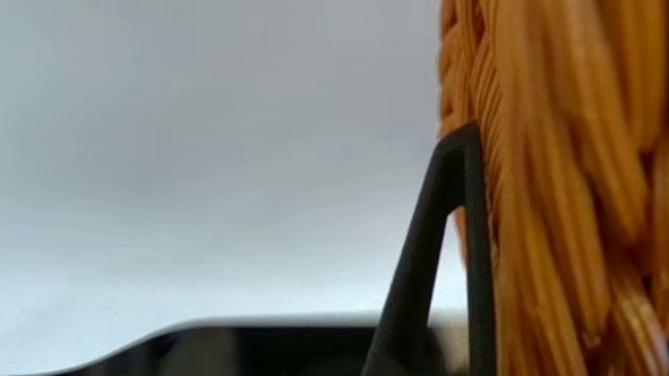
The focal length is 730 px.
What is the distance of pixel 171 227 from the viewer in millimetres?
264

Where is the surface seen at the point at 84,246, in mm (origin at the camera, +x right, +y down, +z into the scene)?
(-79, 19, 257)

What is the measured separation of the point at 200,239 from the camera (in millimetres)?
271

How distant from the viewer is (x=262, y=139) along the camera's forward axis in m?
0.261

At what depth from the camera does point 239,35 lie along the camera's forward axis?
24.0 cm

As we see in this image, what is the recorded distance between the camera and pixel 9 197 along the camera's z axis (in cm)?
24.0

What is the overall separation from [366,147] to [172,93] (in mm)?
73

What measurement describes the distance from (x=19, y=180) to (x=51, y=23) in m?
0.050

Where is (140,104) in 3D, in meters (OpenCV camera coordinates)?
(-0.058, -0.026, 0.239)

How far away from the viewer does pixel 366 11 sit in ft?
0.821

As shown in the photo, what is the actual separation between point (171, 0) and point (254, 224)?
8.7cm

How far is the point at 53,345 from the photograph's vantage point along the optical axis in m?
0.271

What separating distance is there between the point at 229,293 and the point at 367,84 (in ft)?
0.312

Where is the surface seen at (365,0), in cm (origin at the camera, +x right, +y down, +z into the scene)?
(1.1, -6.3, 24.8)

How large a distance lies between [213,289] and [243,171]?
4.9cm

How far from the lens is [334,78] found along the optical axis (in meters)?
0.259

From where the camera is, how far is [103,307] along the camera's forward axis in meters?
0.270
